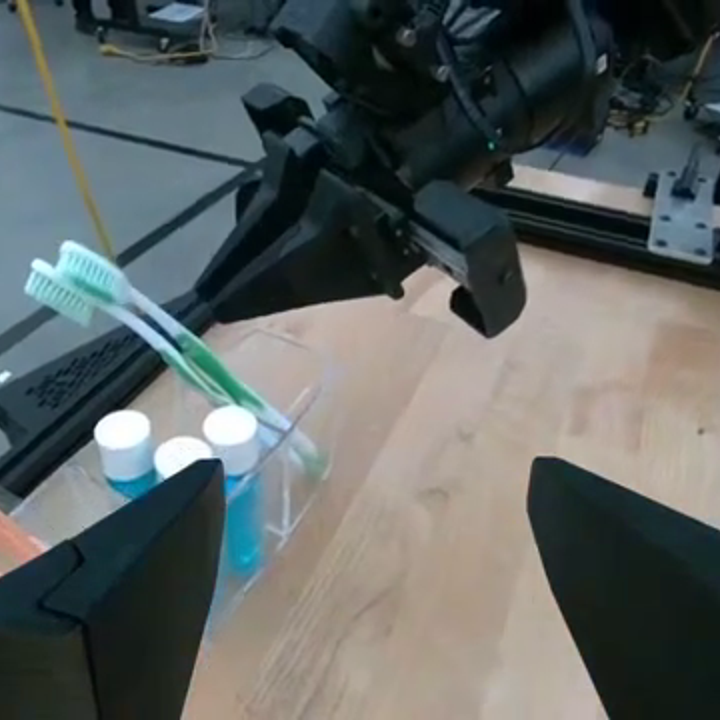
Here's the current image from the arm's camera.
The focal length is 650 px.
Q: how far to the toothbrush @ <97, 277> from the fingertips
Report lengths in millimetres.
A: 196
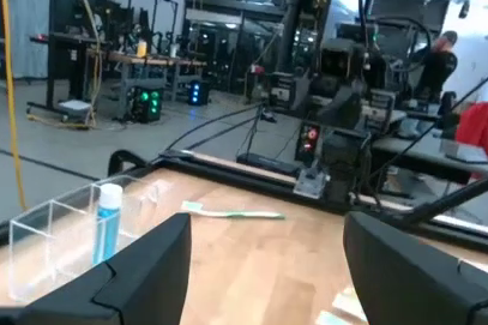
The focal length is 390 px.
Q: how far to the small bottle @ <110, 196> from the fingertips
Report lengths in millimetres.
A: 310
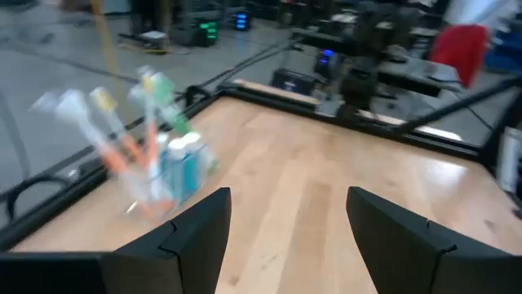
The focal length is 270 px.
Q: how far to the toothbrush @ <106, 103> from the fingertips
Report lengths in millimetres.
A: 302
